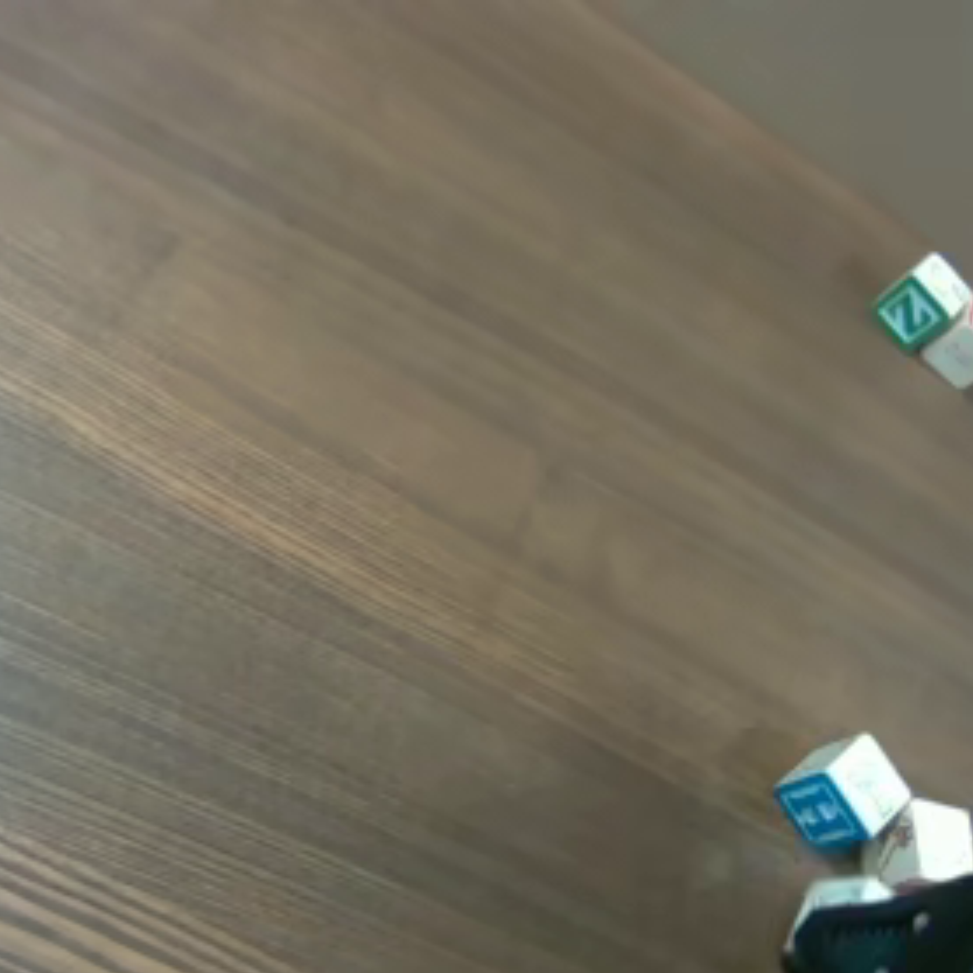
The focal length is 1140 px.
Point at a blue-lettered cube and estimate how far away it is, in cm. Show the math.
Position in the image: (841, 792)
Edge pixels: (797, 824), (887, 764)
Span in the image = √((887 − 797)² + (824 − 764)²) = 108 px
Actual span ≈ 3.9 cm
Depth = focal length × actual span / span in the image = 1140 × 3.9 / 108 = 41.2 cm
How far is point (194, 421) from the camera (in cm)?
38.6
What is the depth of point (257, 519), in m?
0.38
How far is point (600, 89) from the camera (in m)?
0.55
